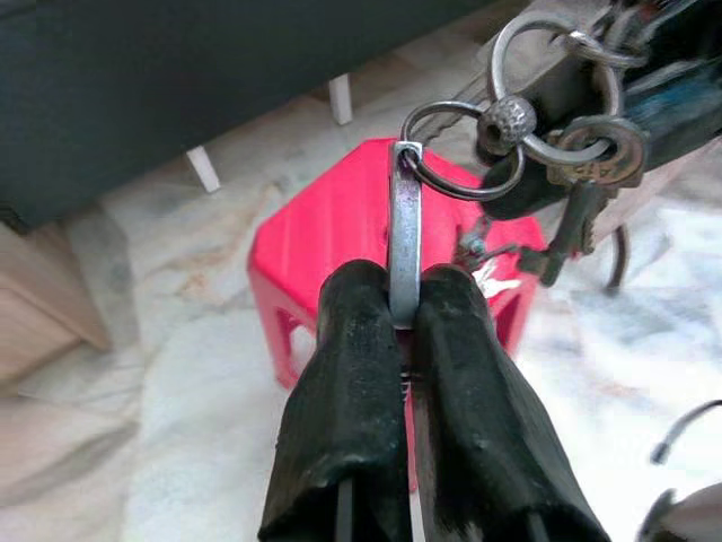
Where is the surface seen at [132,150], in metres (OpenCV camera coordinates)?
(-0.457, -0.241, 0.886)

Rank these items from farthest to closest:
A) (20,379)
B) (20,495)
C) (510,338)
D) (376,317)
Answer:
1. (20,379)
2. (20,495)
3. (510,338)
4. (376,317)

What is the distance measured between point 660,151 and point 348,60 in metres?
1.025

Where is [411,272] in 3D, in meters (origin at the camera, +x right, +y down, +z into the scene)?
(0.008, 0.000, 0.086)

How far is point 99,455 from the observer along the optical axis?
2.824 feet

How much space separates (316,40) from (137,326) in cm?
71.4

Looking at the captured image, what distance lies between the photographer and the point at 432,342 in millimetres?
72

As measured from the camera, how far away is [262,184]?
3.862 feet

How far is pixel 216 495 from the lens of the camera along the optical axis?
81.4cm

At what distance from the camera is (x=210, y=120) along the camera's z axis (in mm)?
929

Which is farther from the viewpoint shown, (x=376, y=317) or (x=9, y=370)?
(x=9, y=370)

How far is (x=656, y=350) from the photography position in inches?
35.81

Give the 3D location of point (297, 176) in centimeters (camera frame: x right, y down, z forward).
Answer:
(-18.1, -25.2, 118.5)

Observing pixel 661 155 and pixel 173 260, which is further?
pixel 173 260

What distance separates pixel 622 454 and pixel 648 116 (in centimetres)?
88.7

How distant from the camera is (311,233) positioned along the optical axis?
53.6 centimetres

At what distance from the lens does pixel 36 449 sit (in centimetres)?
87.4

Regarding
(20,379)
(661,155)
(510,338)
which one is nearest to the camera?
(661,155)

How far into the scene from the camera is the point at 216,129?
94.9 centimetres

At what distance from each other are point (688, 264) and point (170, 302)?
1141mm

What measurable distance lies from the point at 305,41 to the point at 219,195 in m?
0.444

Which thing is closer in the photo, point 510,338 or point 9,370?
point 510,338

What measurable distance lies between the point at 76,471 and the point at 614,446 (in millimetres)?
990
